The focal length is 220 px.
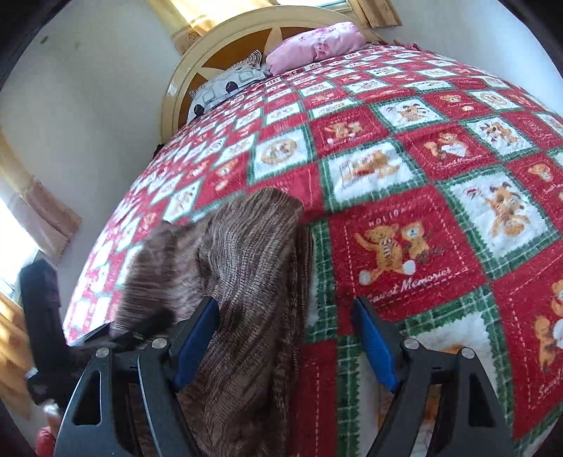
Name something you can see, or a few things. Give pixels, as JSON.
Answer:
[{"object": "cream headboard", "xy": [217, 46]}]

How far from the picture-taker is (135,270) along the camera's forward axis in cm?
18.0

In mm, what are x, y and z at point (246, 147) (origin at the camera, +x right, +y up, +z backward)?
(-65, 165, -346)

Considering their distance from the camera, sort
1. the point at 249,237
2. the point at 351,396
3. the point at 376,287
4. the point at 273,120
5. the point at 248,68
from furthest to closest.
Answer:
1. the point at 248,68
2. the point at 273,120
3. the point at 249,237
4. the point at 376,287
5. the point at 351,396

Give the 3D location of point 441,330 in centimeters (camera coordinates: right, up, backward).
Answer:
(7.8, -4.4, -7.9)

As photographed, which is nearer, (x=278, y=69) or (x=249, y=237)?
(x=249, y=237)

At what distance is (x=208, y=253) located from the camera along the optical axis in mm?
150

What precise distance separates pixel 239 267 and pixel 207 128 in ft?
2.34

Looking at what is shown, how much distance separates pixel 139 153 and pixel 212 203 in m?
2.01

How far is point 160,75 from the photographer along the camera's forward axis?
1083 mm

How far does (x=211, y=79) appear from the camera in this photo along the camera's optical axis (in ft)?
3.81

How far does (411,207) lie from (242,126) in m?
0.44

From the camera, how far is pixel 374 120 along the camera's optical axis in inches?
9.10

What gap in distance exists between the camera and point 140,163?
168.1cm

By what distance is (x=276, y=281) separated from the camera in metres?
0.11

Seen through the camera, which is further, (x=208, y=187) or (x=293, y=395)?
(x=208, y=187)

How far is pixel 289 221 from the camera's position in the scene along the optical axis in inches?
5.38

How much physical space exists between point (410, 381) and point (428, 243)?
93 mm
